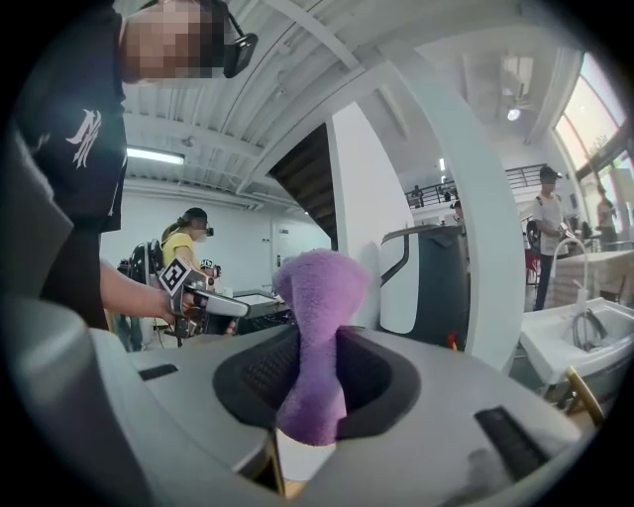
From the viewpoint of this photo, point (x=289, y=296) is 0.12 metres away.
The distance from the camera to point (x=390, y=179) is 2.32 metres.
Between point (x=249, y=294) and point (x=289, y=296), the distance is 1.54 metres.
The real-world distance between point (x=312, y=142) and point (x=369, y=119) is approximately 2.96 metres.
